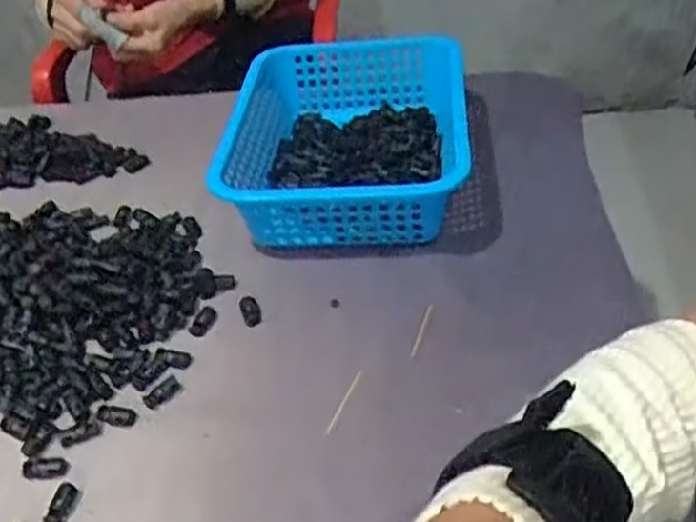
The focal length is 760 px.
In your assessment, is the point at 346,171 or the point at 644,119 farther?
the point at 644,119

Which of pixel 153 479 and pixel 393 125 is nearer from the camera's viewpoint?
pixel 153 479

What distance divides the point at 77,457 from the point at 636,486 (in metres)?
0.391

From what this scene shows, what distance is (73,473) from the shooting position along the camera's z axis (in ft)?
1.671

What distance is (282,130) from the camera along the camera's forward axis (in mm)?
809

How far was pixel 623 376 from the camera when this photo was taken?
0.283m

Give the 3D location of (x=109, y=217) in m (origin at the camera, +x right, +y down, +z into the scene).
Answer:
(-0.235, -0.043, 0.742)

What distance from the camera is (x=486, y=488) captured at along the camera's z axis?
0.737ft

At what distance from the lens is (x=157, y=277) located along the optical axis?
0.643 m

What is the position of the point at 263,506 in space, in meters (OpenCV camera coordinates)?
(-0.054, 0.156, 0.484)

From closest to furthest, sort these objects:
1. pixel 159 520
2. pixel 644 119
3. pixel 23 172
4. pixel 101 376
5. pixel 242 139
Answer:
pixel 159 520 < pixel 101 376 < pixel 242 139 < pixel 23 172 < pixel 644 119

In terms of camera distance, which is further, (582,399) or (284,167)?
(284,167)

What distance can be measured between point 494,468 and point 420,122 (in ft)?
1.890

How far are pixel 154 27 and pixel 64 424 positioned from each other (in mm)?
554

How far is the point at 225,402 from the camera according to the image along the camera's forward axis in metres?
0.551

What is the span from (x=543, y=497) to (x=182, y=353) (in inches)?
15.62

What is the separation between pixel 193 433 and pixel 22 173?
1.485 ft

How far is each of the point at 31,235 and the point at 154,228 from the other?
0.114 metres

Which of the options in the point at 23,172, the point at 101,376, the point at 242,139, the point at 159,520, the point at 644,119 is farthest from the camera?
the point at 644,119

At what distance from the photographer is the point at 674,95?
6.004 feet

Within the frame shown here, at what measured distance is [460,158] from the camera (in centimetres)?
63.6

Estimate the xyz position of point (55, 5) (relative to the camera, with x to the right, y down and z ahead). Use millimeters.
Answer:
(-382, -335, 986)

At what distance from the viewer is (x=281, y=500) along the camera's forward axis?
485mm
